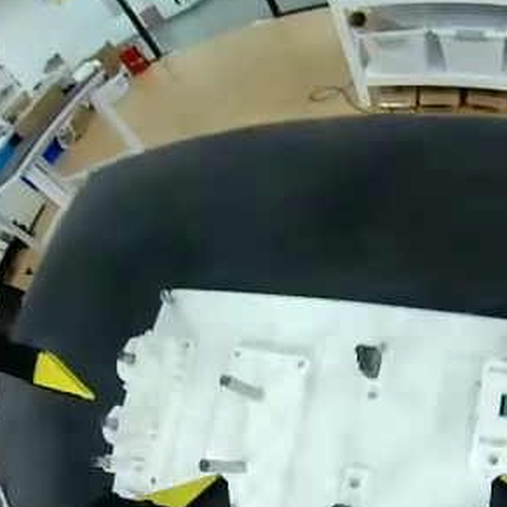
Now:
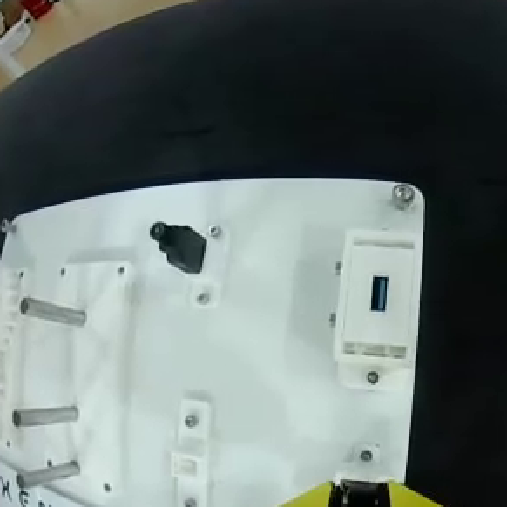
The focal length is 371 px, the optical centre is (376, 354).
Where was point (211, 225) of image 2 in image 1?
[379, 342]
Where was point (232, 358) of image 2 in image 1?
[392, 441]
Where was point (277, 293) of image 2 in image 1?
[429, 398]
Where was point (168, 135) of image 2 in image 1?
[329, 254]
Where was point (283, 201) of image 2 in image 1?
[432, 329]
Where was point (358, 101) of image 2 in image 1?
[482, 248]
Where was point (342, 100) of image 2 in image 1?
[470, 246]
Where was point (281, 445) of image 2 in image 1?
[422, 504]
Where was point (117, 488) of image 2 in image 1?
out of view
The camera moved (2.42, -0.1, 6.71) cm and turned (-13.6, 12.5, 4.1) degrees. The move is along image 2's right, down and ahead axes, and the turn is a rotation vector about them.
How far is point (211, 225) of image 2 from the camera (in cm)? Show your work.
In image 1: (379, 342)
Lens distortion: too large to triangulate
Depth by eye: about 15.0 cm
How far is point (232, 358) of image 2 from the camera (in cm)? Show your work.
In image 1: (392, 441)
Lens distortion: too large to triangulate
Depth by eye: about 14.5 cm
